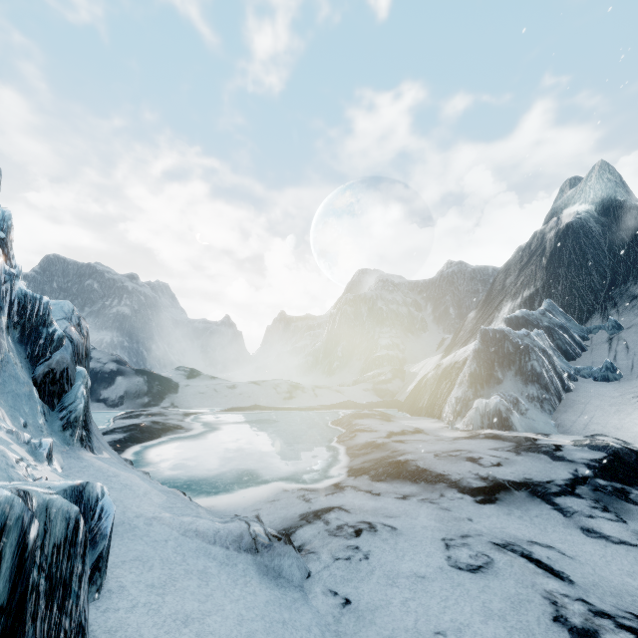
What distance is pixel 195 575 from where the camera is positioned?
173 inches

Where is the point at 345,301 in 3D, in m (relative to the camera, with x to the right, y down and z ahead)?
(6.29, -4.15, 75.94)

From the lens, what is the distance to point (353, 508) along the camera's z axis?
812cm

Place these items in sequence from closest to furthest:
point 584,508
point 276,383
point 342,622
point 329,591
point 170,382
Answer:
point 342,622
point 329,591
point 584,508
point 170,382
point 276,383

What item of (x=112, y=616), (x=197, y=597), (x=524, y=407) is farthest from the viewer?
(x=524, y=407)

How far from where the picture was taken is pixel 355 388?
45.2 metres

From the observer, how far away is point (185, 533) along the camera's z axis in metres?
5.36

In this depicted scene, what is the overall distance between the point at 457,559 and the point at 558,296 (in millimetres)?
38300

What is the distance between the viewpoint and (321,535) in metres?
6.56

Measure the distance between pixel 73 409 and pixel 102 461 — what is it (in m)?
1.40

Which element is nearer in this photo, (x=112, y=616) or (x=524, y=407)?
(x=112, y=616)

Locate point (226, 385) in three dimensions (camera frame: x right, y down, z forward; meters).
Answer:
(-11.14, 8.01, 38.53)

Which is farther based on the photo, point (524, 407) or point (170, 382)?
point (170, 382)

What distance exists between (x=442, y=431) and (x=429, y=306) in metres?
59.7

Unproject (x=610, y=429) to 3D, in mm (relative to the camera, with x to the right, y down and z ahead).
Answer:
(15825, 5978, 17312)

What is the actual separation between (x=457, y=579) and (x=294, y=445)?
13.8 m

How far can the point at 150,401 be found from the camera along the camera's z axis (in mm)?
32312

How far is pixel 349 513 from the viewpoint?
25.3 ft

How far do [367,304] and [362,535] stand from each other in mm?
69281

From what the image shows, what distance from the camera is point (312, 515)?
7738 mm

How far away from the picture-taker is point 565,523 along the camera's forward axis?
24.3 ft

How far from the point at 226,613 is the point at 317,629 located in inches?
46.1

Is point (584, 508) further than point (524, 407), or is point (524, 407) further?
point (524, 407)
